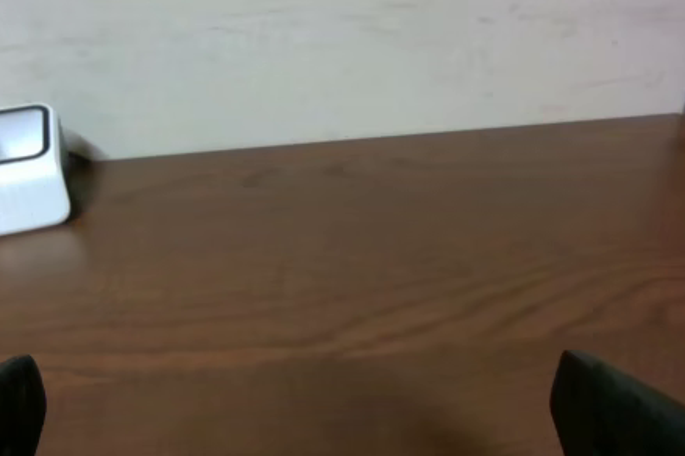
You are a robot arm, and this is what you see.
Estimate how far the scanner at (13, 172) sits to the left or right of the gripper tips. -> Should be 24.5 cm left.
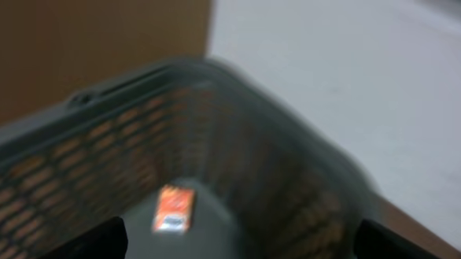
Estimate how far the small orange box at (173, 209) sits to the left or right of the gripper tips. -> Should be 11.3 cm left.
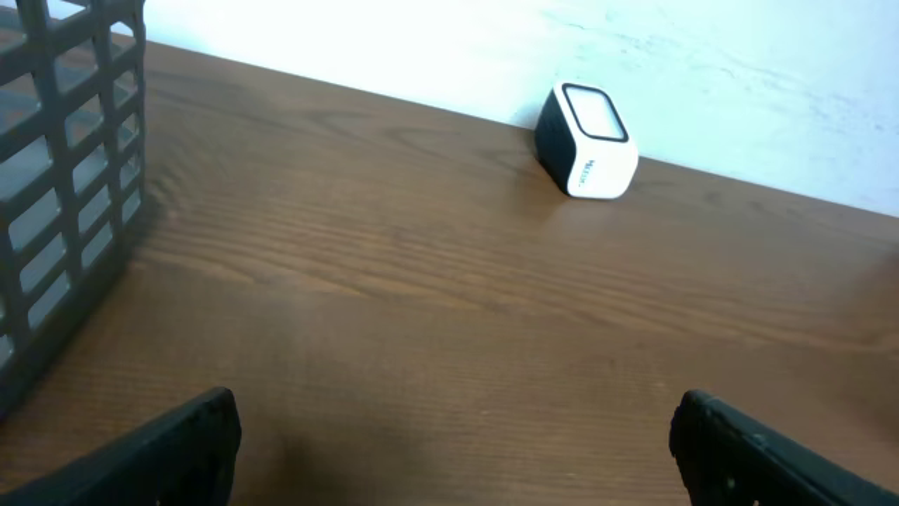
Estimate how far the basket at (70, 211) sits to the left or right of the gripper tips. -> Should be 15.8 cm left.
